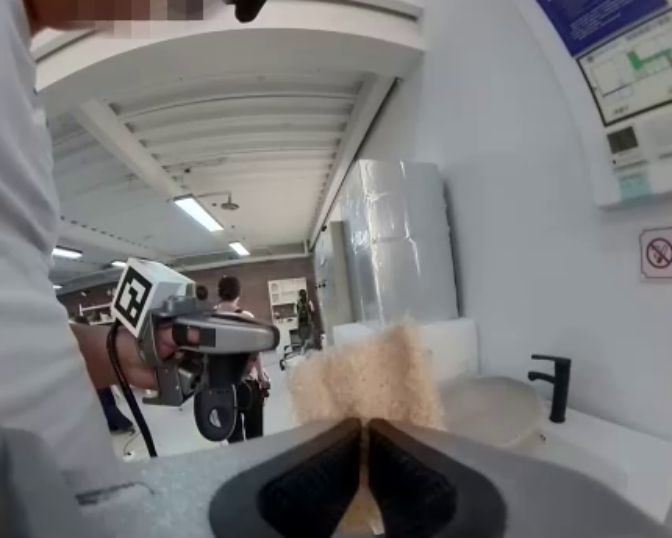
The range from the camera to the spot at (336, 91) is 166 centimetres.
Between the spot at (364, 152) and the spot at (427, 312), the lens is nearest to the spot at (427, 312).
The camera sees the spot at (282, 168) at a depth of 281 centimetres.
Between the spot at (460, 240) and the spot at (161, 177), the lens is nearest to the spot at (460, 240).
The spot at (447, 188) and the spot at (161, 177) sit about 289 centimetres from each other.
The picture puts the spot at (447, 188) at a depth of 98 centimetres.
